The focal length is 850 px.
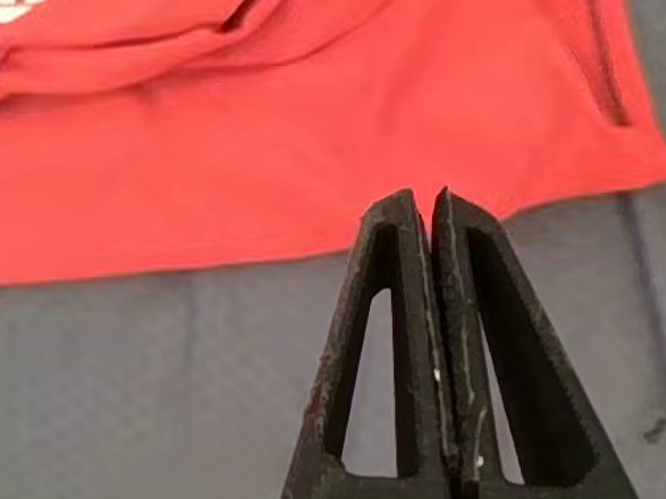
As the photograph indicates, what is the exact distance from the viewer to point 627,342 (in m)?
0.280

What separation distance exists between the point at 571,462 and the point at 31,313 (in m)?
0.272

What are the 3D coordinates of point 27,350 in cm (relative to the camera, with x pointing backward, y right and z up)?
(-32.1, -11.4, -3.8)

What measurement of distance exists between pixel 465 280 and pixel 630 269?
195mm

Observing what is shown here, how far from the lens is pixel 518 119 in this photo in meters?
0.279

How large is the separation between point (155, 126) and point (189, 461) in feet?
0.402

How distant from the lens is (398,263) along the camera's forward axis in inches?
4.26

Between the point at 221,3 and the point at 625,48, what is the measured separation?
137mm

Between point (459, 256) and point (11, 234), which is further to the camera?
point (11, 234)

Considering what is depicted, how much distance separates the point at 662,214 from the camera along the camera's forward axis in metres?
0.277

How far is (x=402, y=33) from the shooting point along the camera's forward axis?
0.291 meters

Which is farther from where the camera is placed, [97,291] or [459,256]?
[97,291]

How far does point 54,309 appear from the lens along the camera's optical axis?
1.046ft

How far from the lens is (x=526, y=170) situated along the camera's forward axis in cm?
27.4

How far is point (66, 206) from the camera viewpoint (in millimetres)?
313

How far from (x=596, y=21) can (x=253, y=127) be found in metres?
0.123

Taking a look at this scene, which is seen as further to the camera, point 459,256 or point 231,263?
point 231,263

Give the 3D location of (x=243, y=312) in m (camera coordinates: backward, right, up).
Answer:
(-0.306, -0.031, -0.023)

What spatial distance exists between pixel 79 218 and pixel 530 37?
0.172 m

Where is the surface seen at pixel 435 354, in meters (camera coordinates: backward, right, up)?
(-0.095, 0.012, -0.012)

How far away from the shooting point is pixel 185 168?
0.306 metres
